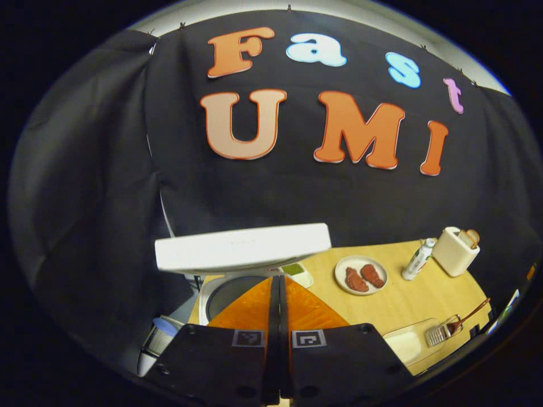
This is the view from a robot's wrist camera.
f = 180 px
Compare the spot at (x=408, y=304) with the spot at (x=242, y=70): which one is closer to the camera?
=> the spot at (x=408, y=304)
Estimate how far from the lens the spot at (x=410, y=217) is. A rough figure will do.
=> around 0.72 m
What's the camera depth reading for the spot at (x=347, y=308)? A rough figure will do.
=> around 0.42 m
Is it the case that the spot at (x=309, y=170) is closer to the camera than the spot at (x=272, y=332)?
=> no
